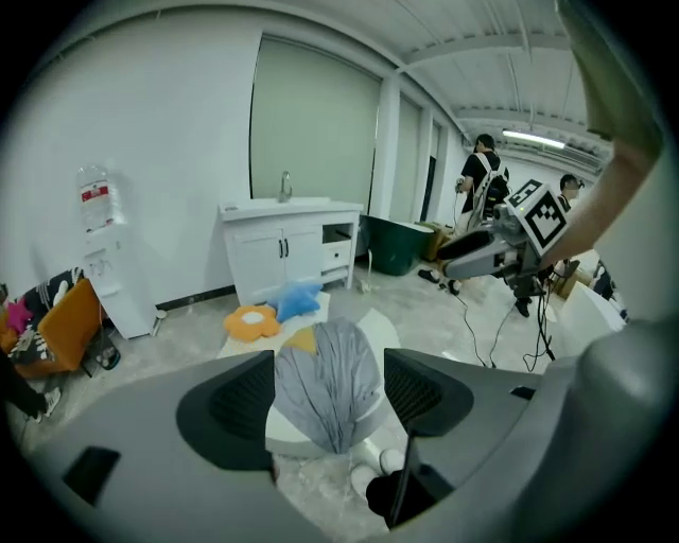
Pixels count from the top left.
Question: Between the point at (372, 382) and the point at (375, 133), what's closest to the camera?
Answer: point at (372, 382)

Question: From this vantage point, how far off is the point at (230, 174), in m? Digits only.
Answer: 0.95

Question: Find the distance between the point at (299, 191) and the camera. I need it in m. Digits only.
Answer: 1.43

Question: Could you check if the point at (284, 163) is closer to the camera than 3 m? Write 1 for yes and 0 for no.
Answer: 1

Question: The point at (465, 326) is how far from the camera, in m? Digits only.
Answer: 1.08

